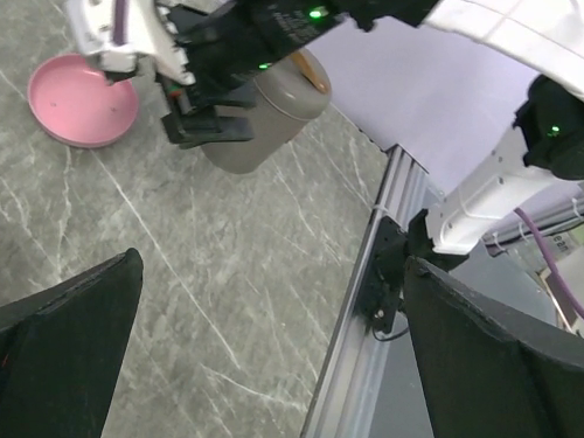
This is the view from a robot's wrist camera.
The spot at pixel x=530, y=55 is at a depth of 325 mm.
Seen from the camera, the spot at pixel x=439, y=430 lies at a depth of 114 mm.
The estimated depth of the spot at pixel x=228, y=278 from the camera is 554 mm.
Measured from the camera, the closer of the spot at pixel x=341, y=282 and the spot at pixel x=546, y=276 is the spot at pixel x=341, y=282.
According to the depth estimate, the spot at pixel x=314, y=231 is 671 mm from the camera.
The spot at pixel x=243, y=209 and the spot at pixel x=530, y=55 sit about 383 mm from each other.
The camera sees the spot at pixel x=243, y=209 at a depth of 608 mm.
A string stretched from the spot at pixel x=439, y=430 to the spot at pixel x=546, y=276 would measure 1110 mm.
